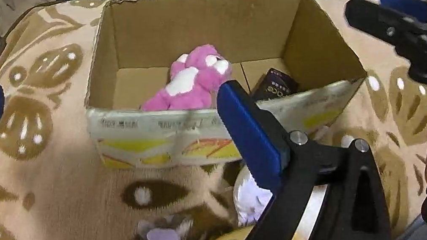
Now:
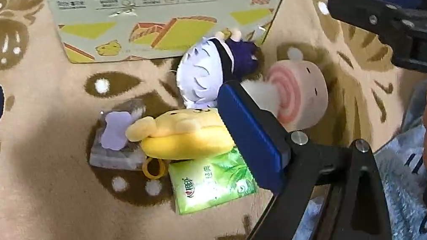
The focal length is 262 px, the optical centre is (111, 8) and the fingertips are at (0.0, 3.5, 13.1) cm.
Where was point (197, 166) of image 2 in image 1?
out of view
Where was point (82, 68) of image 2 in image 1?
[120, 175]
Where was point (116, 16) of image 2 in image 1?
[173, 135]
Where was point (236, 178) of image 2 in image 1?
out of view
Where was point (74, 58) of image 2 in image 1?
[111, 165]
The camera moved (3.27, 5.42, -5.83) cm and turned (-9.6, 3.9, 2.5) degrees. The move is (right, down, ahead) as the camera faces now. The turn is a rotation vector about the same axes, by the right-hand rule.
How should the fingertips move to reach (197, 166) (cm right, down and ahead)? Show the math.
Match in image 1: out of view, so can't triangulate
Depth ≈ 19.2 cm
Right of the camera ≈ 7.7 cm
Down from the camera ≈ 14.1 cm
Offset = (right, down, depth) - fingertips = (7.7, 14.1, 19.2) - (0.0, 3.5, 13.1) = (7.7, 10.6, 6.1) cm
Would the fingertips close on that exact spot? no
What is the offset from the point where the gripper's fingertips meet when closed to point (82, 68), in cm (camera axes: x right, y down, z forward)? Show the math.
Match in image 1: (120, 175)
Lens distortion: too large to triangulate
Depth ≈ 30.5 cm
Right of the camera ≈ -3.4 cm
Down from the camera ≈ 7.2 cm
Offset = (right, down, depth) - fingertips = (-3.4, 7.2, 30.5) - (0.0, 3.5, 13.1) = (-3.4, 3.7, 17.4) cm
Would the fingertips close on that exact spot? no
